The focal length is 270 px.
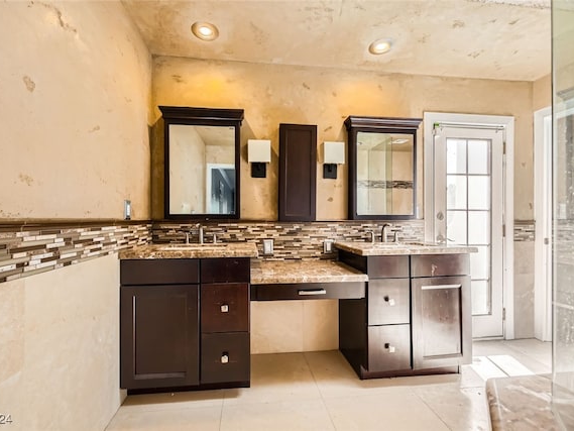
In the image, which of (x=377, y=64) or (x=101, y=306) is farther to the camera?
(x=377, y=64)

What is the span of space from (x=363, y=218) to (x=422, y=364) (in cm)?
116

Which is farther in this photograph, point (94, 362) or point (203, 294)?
point (203, 294)

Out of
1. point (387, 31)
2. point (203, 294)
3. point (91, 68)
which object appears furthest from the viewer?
point (387, 31)

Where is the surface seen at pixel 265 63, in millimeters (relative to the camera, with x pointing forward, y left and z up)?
(2305, 190, 1319)

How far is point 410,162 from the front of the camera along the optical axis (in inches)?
97.6

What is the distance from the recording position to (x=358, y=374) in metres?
1.96

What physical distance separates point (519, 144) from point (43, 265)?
369 centimetres

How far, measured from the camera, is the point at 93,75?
131 centimetres

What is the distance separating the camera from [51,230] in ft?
3.36

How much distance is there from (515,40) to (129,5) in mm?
2796

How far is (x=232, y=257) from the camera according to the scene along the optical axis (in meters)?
1.69

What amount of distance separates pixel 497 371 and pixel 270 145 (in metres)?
2.49

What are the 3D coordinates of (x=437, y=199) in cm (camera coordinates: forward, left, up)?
(255, -140, 15)

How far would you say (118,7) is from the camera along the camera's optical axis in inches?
61.8

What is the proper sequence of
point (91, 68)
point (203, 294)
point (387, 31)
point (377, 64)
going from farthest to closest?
point (377, 64), point (387, 31), point (203, 294), point (91, 68)

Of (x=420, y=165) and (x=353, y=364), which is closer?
(x=353, y=364)

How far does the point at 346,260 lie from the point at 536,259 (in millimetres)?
1971

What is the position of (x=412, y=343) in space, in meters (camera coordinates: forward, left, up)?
(1.91, -0.87, -0.90)

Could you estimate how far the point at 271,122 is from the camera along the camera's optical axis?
2315 mm

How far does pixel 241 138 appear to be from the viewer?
2270mm

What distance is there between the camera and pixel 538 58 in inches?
92.3

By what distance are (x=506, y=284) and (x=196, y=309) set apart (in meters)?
2.87
